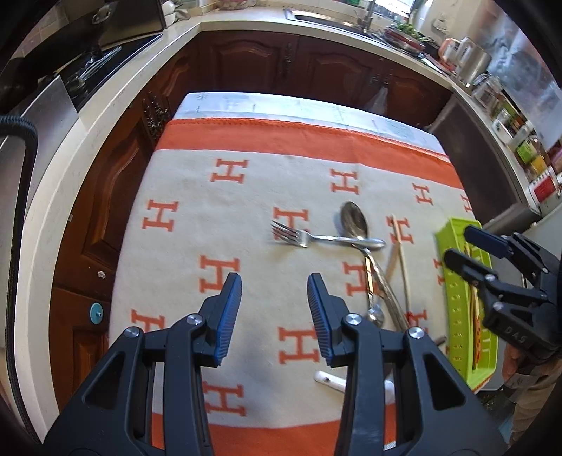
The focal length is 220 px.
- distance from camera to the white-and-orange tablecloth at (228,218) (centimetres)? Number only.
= 27.0
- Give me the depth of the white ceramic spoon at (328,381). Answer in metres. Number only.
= 0.191
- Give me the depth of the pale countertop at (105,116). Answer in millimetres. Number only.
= 221
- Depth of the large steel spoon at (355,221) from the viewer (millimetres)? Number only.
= 273
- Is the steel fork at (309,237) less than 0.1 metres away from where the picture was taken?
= No.
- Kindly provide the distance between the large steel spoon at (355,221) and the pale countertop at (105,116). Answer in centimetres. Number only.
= 39.5
